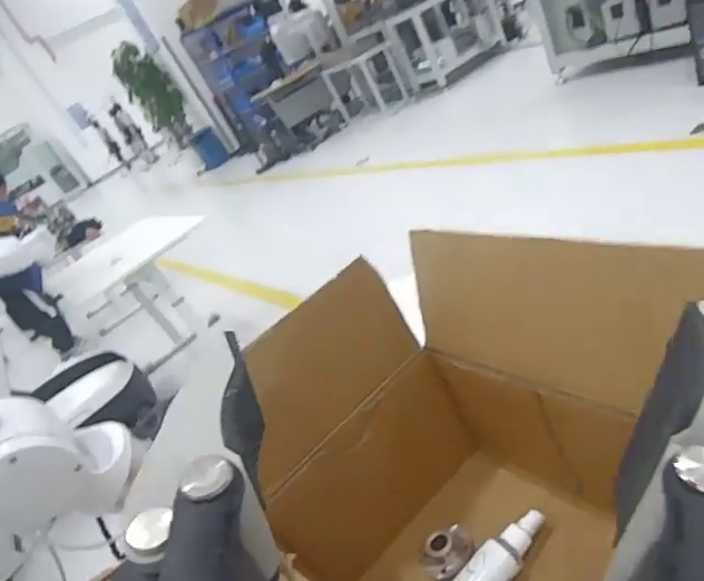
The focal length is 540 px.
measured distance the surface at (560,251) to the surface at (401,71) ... 5.46 meters
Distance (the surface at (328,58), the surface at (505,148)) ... 3.13 meters
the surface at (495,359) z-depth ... 0.45 meters
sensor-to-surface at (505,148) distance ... 3.15 meters
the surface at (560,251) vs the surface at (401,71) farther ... the surface at (401,71)
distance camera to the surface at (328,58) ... 5.67 meters
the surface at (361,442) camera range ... 0.51 meters
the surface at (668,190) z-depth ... 1.96 meters
